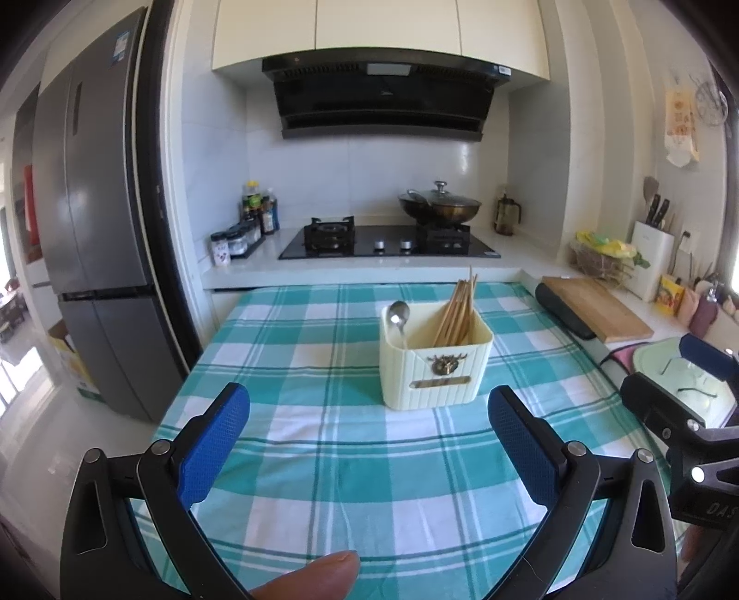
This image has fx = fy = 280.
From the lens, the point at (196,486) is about 0.064m away.
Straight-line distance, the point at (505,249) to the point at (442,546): 1.017m.
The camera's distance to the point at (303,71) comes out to 0.750m.
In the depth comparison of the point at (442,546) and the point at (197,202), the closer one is the point at (442,546).
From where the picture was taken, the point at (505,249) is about 0.998m away.
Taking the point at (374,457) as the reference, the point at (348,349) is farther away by 0.220m.
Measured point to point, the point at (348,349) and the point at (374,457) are 0.256m apart.
